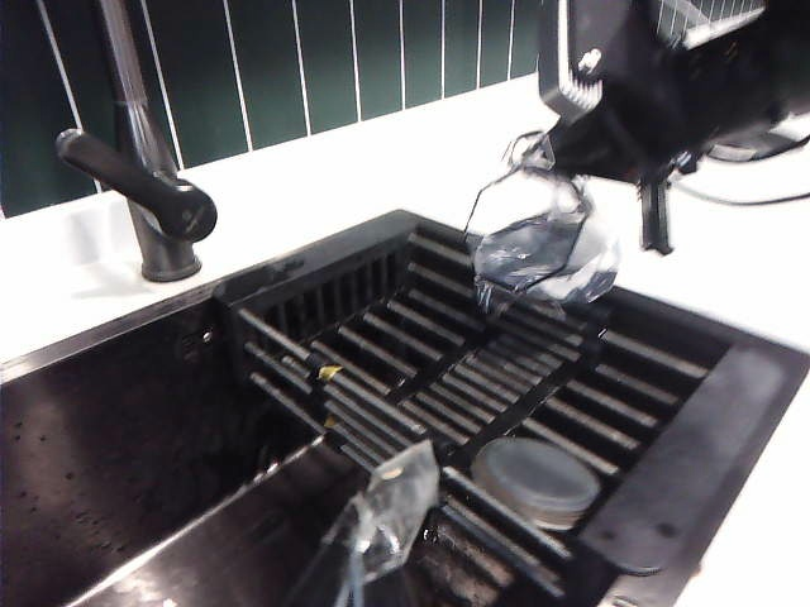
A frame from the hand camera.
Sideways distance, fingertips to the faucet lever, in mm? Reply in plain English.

180 mm to the left, more or less.

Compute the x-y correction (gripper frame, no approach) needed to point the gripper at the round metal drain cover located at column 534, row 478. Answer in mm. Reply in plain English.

Move 82 mm to the right and 191 mm down.

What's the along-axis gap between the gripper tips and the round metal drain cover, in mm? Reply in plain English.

Approx. 200 mm.

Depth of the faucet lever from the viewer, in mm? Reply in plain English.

Close to 382 mm.

